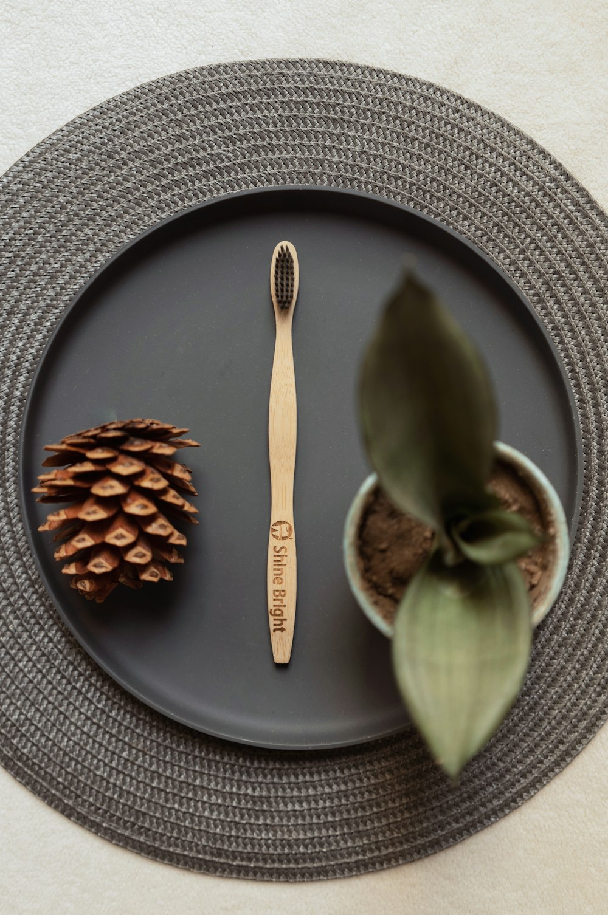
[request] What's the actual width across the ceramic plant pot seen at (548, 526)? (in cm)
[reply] 8.9 centimetres
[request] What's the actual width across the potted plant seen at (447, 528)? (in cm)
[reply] 7.8 centimetres
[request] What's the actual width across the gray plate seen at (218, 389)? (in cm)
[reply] 25.5 centimetres
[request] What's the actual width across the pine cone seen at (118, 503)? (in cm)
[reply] 7.1 centimetres
